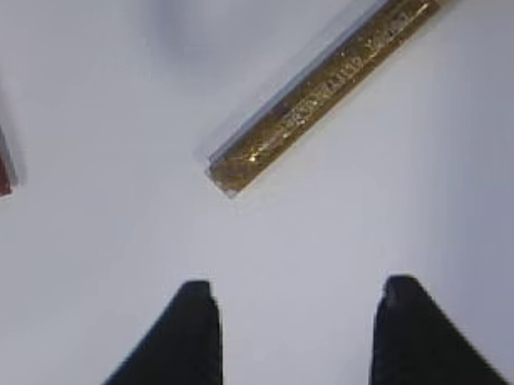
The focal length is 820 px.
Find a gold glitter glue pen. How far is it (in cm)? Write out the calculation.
Position in the image: (417, 2)
Opposite edges: (346, 38), (374, 69)
Apparent size = √((374 − 346)² + (69 − 38)²) = 42 px
True size ≈ 1.4 cm
Distance from the camera = focal length × true size / apparent size = 820 × 1.4 / 42 = 27.3 cm
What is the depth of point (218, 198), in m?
0.300
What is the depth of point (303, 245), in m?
0.302
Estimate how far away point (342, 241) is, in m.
0.301
